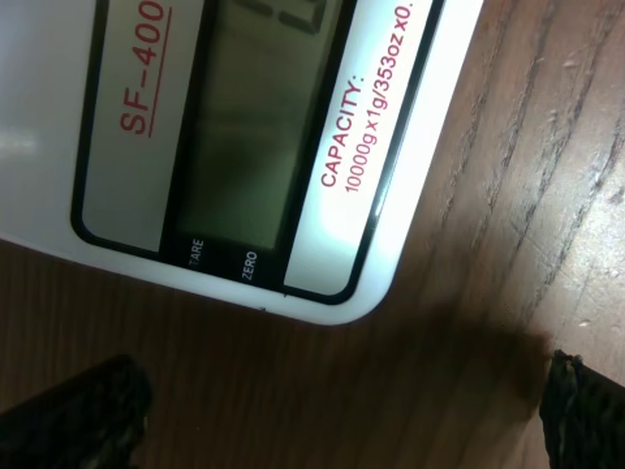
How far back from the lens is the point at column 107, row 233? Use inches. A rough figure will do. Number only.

3

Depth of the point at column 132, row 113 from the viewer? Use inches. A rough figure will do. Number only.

3

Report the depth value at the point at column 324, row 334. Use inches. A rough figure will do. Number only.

4

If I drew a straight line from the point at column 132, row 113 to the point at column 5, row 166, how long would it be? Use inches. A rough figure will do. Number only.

1

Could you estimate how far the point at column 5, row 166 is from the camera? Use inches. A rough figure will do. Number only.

3

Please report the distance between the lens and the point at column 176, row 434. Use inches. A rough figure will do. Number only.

5

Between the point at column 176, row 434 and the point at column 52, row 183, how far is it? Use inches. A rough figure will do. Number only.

3

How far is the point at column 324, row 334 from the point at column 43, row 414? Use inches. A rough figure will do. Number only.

2

